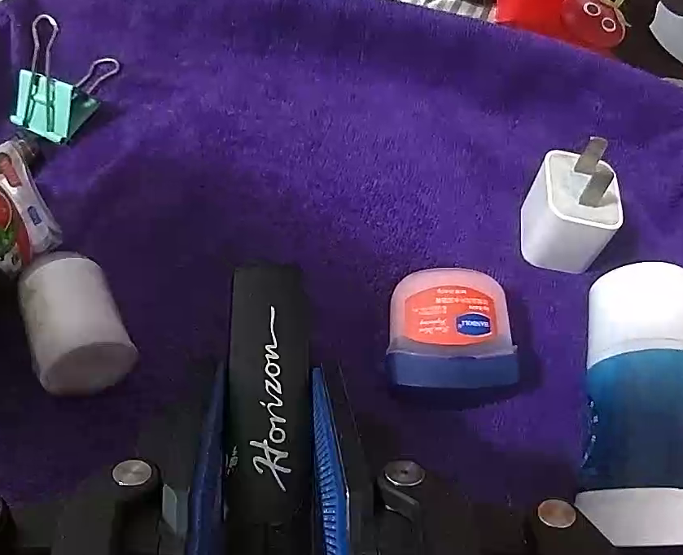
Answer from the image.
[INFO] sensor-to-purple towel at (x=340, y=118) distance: 18.6 centimeters
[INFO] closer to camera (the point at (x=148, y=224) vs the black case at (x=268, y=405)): the black case at (x=268, y=405)
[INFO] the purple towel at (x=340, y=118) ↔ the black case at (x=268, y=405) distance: 11.8 centimeters
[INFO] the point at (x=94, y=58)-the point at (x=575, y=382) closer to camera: the point at (x=575, y=382)
